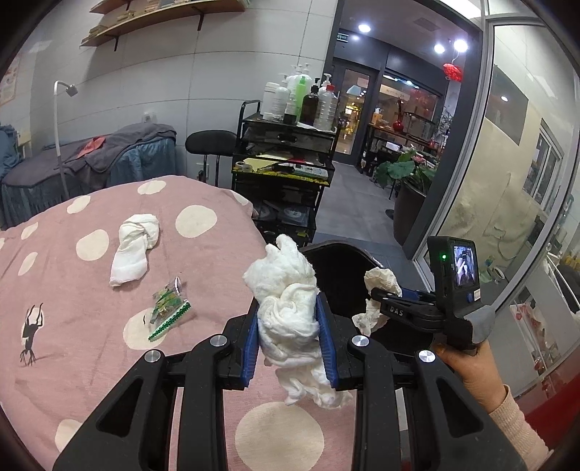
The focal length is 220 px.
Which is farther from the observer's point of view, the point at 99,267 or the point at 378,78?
the point at 378,78

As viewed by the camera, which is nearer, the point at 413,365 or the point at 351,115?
the point at 413,365

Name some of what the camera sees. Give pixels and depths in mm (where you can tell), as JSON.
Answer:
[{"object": "pink spotted bedcover", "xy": [72, 326]}, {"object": "green snack wrapper", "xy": [168, 308], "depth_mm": 212}, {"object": "bin", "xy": [336, 261], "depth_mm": 484}, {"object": "knotted white cloth", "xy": [134, 249], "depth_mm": 268}]

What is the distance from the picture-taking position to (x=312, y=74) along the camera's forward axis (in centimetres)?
92.2

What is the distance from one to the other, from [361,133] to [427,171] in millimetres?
2450

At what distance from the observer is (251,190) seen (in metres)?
0.864

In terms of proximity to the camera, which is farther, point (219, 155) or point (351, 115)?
point (351, 115)

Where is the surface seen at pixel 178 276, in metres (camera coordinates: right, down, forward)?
(-0.151, 0.044, 0.268)

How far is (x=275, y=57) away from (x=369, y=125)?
3380 mm

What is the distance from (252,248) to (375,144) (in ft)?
13.875

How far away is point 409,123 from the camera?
3496 mm

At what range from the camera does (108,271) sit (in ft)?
0.796

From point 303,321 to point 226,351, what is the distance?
0.045 metres

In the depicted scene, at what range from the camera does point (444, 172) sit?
1.224m

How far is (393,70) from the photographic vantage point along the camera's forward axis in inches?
117.67

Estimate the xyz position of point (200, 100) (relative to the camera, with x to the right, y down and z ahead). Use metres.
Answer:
(-0.517, -0.814, 1.001)

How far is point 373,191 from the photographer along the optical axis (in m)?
3.222

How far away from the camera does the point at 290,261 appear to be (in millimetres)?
134
